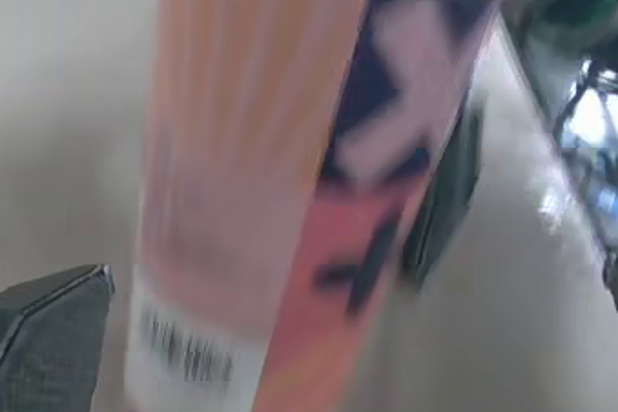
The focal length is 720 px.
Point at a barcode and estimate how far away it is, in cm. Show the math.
Location: (192, 356)
Edges: (140, 330), (230, 379)
Size in pixels = √((230 − 140)² + (379 − 330)²) = 102 px
Actual size ≈ 2.5 cm
Distance from the camera = focal length × actual size ÷ size in pixels = 720 × 2.5 ÷ 102 = 17.6 cm
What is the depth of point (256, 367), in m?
0.163
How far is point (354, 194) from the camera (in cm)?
14.0
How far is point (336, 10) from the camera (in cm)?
11.8
